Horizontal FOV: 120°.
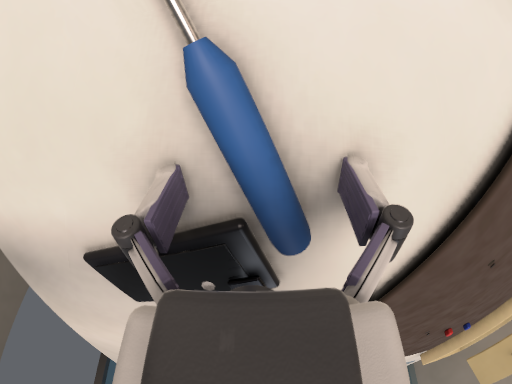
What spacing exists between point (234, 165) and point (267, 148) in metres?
0.016

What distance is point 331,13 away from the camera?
82 mm

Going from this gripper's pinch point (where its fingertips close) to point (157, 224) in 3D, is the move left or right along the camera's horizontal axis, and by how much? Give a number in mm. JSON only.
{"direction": "left", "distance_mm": 48}

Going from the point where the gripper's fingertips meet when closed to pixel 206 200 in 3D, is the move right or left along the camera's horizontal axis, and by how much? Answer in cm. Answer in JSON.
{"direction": "left", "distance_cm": 3.4}

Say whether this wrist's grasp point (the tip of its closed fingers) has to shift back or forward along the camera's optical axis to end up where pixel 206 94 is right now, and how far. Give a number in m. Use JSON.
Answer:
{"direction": "back", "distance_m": 0.052}

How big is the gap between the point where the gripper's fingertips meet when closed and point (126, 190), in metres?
0.088

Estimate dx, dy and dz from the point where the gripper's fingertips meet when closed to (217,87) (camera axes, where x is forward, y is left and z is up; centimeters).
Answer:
(-5.3, 1.7, 3.1)

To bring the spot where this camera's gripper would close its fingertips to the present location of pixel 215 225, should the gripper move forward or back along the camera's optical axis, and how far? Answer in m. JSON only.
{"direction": "forward", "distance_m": 0.020}

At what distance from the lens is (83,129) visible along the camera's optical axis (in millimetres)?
115

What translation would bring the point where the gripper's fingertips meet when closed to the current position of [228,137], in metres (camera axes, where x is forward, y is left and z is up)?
(-0.040, 0.014, 0.014)

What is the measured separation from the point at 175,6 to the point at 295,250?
5.37 inches

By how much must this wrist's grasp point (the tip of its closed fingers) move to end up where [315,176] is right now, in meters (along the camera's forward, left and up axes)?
(0.002, -0.031, 0.001)

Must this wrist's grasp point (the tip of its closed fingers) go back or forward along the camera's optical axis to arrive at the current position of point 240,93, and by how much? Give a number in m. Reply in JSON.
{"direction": "back", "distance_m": 0.048}

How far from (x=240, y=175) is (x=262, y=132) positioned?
2.2 centimetres

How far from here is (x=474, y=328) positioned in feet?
1.700

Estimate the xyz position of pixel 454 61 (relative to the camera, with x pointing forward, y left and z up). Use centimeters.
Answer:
(8.7, -10.7, 7.0)

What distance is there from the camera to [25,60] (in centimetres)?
8.2

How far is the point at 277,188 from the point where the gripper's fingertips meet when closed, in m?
0.024

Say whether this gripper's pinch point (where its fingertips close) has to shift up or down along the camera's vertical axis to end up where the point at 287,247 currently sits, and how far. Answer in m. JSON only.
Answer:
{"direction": "down", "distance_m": 0.040}

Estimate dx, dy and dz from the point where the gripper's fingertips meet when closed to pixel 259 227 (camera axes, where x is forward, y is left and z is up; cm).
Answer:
(2.9, 0.0, -3.2)
